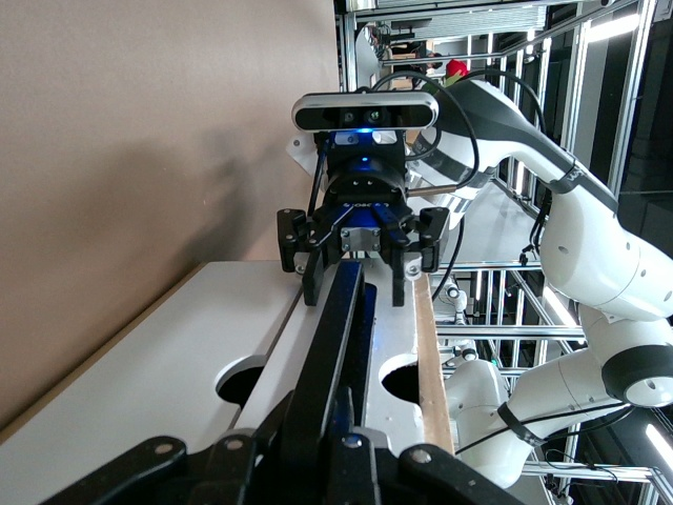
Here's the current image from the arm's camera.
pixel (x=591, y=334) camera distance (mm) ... 573
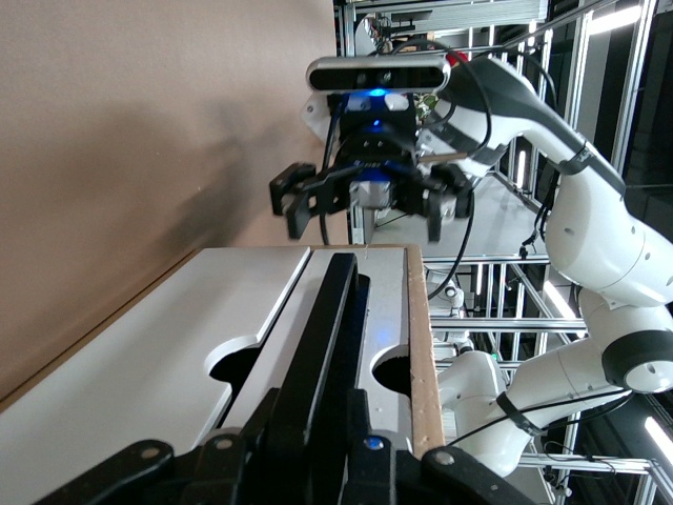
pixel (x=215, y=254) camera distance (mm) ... 364
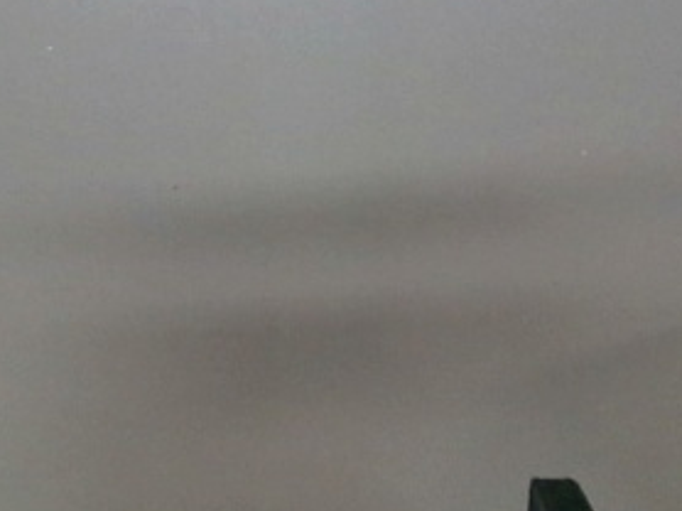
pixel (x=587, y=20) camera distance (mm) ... 526
